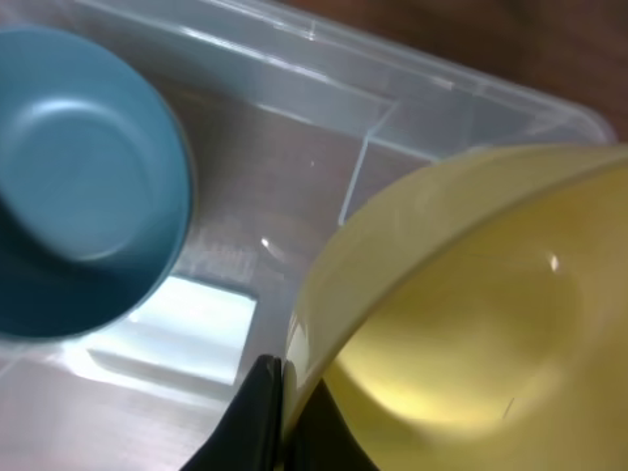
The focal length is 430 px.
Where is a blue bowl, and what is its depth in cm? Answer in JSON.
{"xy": [32, 174], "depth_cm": 28.5}
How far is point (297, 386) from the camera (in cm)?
7.2
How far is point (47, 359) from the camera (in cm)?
32.7
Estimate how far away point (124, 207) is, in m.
0.291
